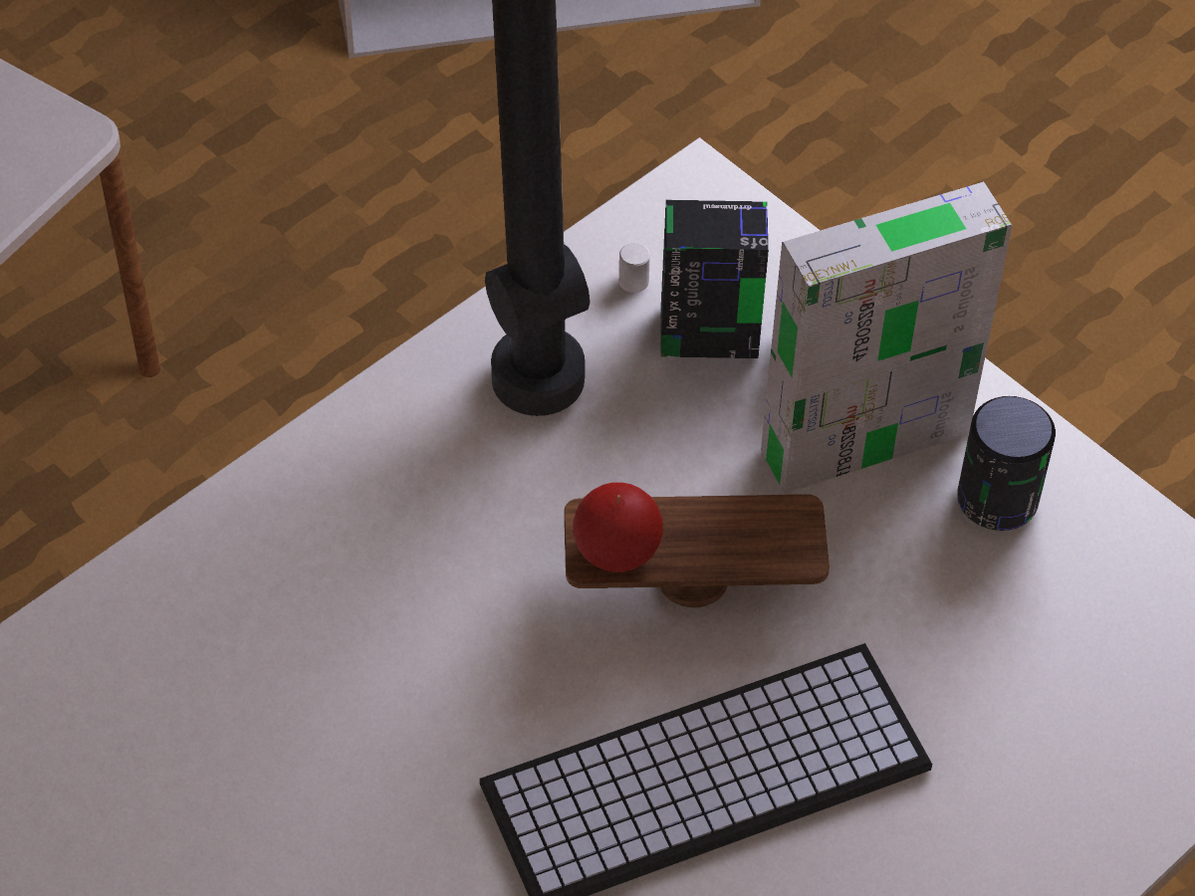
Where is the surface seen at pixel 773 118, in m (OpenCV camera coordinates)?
(0.257, -0.482, 3.913)

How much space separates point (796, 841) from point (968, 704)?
0.669 feet

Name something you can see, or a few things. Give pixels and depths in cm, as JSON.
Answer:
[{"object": "cylinder", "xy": [633, 267], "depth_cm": 253.6}, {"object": "box", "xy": [881, 335], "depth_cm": 228.9}]

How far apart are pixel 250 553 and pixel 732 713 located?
18.04 inches

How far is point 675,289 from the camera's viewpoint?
2441 millimetres

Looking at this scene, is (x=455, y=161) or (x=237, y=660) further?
(x=455, y=161)

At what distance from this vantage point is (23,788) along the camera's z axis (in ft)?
7.341

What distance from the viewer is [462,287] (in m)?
3.715

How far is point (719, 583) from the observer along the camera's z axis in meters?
2.297

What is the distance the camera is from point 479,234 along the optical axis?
12.379 feet

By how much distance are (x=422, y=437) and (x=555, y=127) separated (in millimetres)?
372

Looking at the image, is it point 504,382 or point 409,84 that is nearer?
point 504,382

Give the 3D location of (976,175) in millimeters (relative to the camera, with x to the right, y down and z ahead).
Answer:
(546, -392, 3851)

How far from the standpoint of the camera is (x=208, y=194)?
12.507 feet

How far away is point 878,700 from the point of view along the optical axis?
2.279 m

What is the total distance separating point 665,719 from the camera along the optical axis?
7.443 feet

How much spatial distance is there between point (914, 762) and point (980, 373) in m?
0.371

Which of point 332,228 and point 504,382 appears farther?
point 332,228
